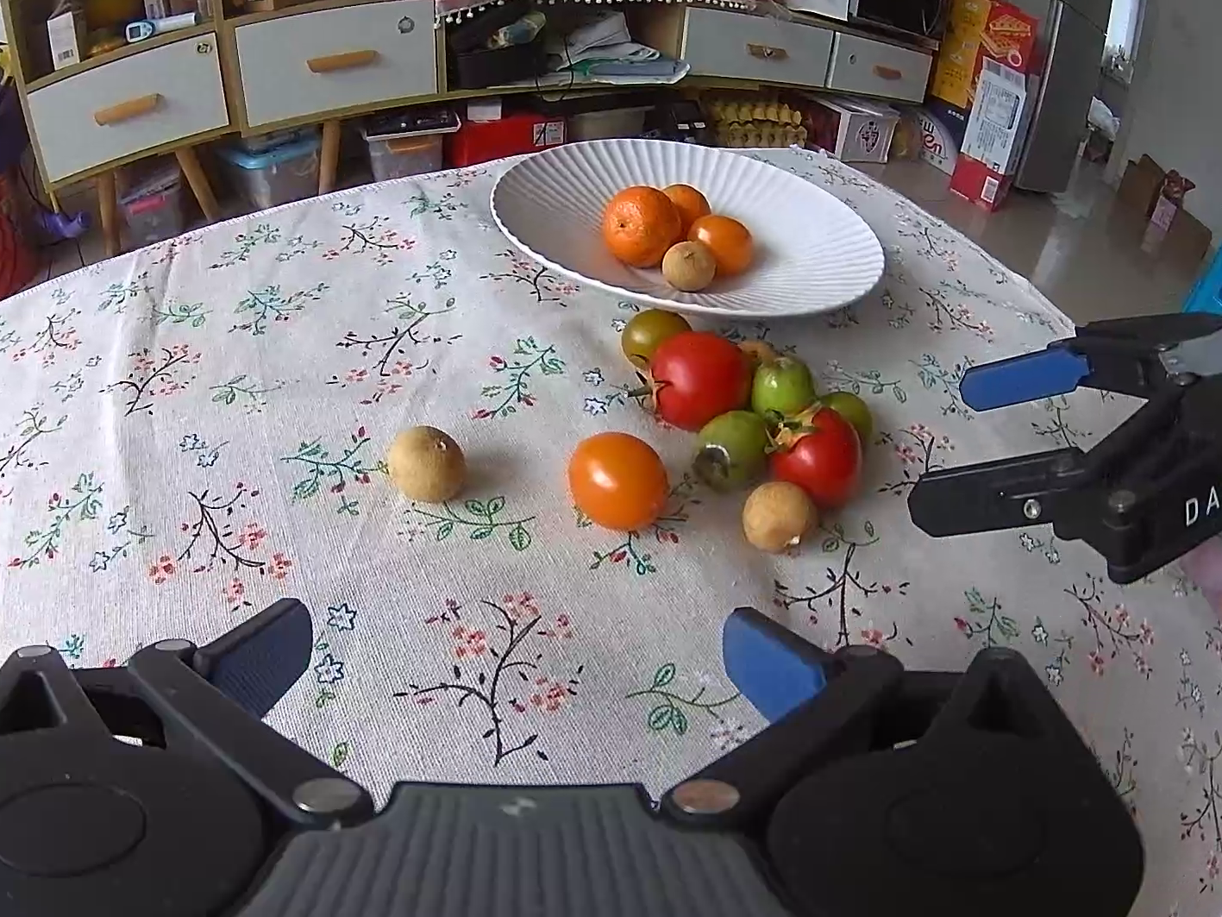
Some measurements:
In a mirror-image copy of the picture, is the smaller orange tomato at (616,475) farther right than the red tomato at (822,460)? Yes
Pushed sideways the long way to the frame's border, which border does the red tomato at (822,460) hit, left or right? Left
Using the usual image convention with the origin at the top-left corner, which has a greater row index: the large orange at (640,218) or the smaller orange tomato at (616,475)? The smaller orange tomato
